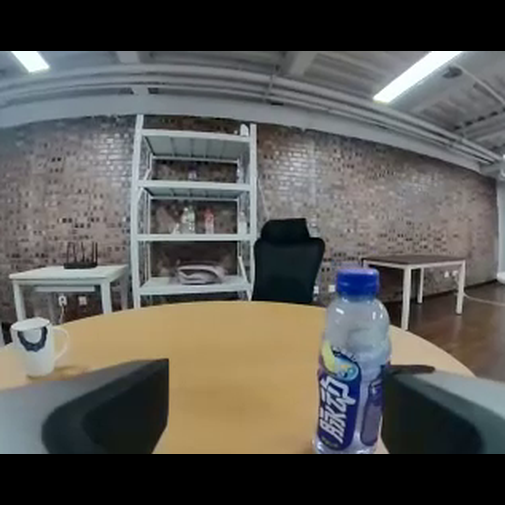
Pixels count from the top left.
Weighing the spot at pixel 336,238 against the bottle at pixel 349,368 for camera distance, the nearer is the bottle at pixel 349,368.
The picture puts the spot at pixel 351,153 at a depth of 2.9 m.
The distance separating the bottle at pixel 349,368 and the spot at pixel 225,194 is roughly 2.3 m.
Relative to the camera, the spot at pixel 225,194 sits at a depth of 2.3 m.
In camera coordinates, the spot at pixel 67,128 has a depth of 2.2 m.
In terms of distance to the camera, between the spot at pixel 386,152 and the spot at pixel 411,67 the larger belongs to the spot at pixel 386,152.
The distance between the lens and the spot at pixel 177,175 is 2.4 m.
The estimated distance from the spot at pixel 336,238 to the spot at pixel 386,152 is 1.5 m.
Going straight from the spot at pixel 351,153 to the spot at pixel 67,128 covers 3.4 m.
